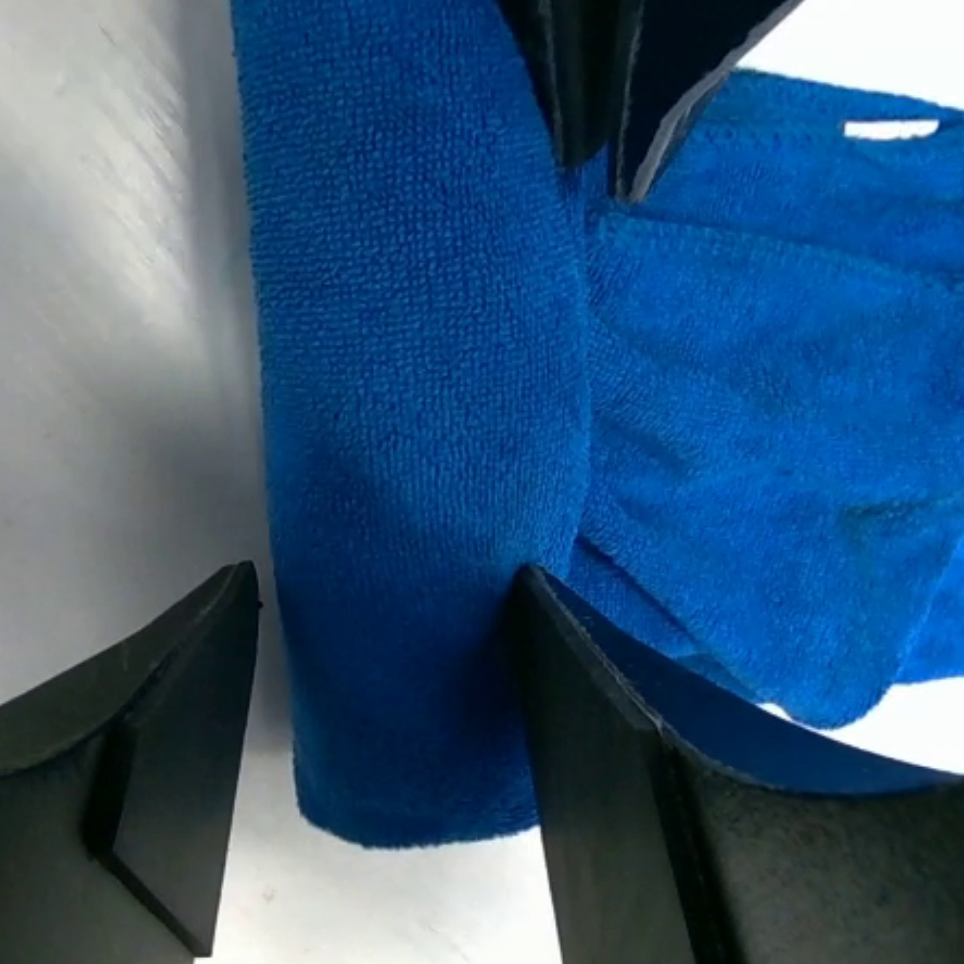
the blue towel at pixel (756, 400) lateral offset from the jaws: Right by 7.6 cm.
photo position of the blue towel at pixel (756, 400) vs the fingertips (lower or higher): Higher.
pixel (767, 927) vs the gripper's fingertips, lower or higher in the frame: Lower.
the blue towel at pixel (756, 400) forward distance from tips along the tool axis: 4.2 cm.
